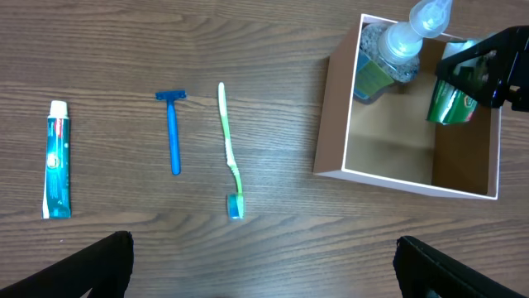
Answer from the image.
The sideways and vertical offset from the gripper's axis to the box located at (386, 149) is 0.18 m to the right and 0.10 m down.
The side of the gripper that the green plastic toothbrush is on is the left.
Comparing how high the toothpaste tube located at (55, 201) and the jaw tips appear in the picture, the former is higher.
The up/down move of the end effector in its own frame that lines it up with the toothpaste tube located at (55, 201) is 0.13 m down.
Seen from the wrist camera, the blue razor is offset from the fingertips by 0.13 m to the left.
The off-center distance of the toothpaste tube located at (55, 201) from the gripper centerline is 0.26 m to the left.
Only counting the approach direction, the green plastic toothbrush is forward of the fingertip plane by 0.22 m.
